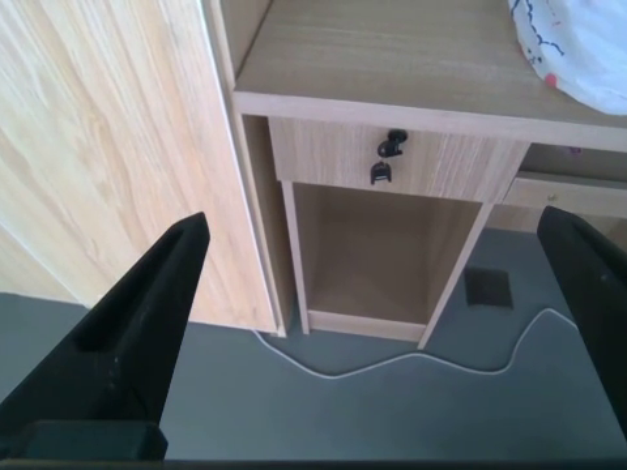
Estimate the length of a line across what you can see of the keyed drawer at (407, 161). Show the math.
True size ~ 27.4 cm
Edge pixels: (273, 148), (515, 172)
Size in pixels = sqrt((515 - 273)**2 + (172 - 148)**2) = 243 px
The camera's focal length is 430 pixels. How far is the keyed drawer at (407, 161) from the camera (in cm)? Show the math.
Distance = focal length * true size / size in pixels = 430 * 27.4 / 243 = 48.5 cm
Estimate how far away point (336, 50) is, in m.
0.458
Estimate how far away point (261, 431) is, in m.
0.879
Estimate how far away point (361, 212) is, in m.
1.062
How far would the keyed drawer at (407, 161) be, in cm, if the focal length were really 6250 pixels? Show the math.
Distance = focal length * true size / size in pixels = 6250 * 27.4 / 243 = 704.7 cm
